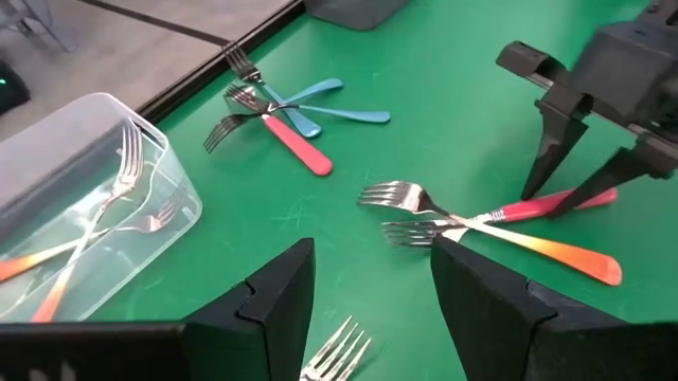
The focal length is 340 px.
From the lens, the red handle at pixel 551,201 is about 27 cm away.
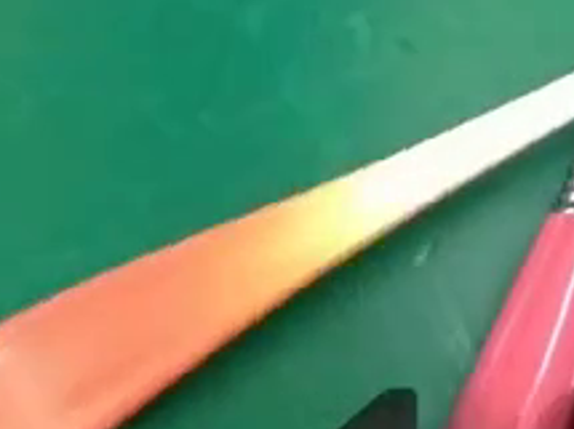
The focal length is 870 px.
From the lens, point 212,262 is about 11 cm away.
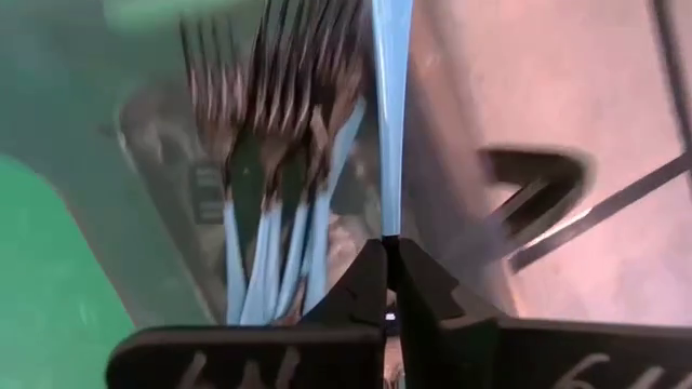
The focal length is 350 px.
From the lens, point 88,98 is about 17 cm away.
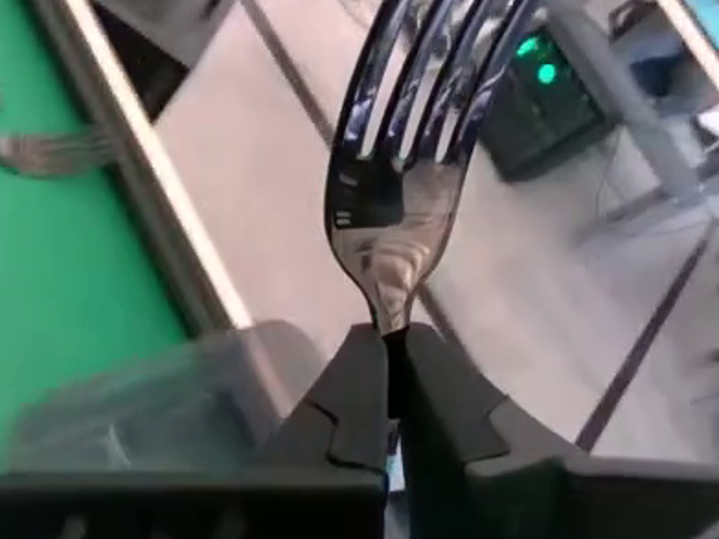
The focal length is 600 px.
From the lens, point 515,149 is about 260 cm away.
